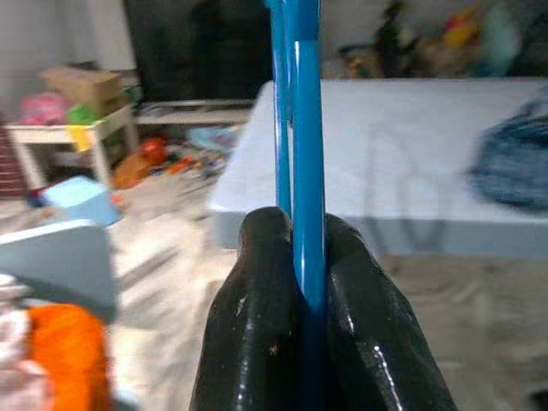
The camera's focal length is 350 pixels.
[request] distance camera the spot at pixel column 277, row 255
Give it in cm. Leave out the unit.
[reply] 7.1
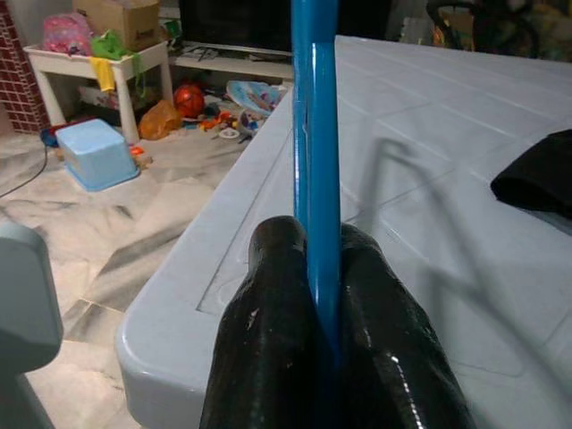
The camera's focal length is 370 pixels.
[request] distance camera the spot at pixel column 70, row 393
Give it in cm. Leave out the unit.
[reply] 85.1
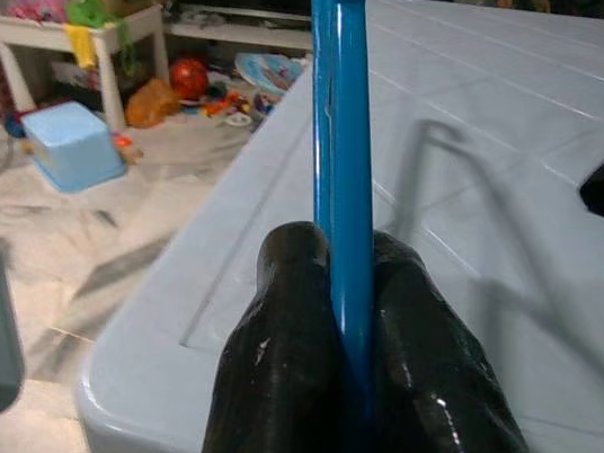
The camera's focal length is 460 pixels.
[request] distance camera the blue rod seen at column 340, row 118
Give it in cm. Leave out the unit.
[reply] 8.3
